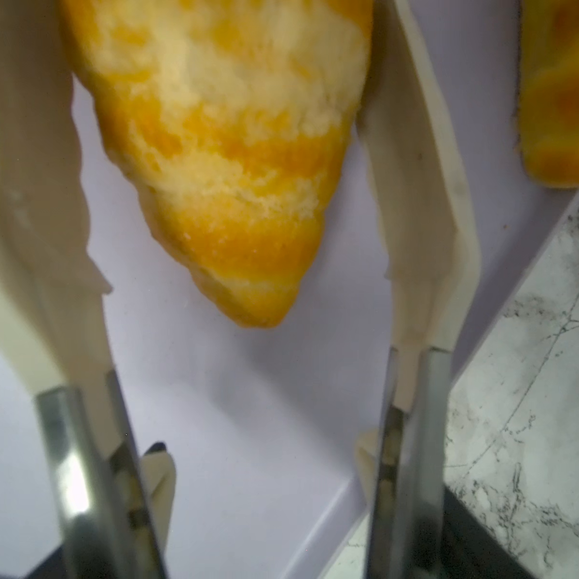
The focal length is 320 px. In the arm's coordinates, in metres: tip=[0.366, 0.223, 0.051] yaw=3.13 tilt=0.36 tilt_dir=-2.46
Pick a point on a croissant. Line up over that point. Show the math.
Croissant: at (225, 150)
Spot straight below the gripper: (255, 396)
Error right in the picture ≈ -0.015 m
Error up in the picture ≈ 0.079 m
Picture right, in the arm's axes = (cos(yaw), sin(yaw)) = (cos(3.13), sin(3.13)) = (-1.000, 0.012)
Picture up, in the arm's axes = (-sin(yaw), cos(yaw)) = (-0.012, -1.000)
Move = error right × picture right + error up × picture up = -0.015 × (-1.000, 0.012) + 0.079 × (-0.012, -1.000) = (0.014, -0.079) m
New position = tip + move = (0.366, 0.223) + (0.014, -0.079) = (0.380, 0.144) m
Distance to move = √(0.014² + (-0.079)²) = 0.080 m
Lined up already (within 0.02 m)? 0.080 ≥ 0.02, so no
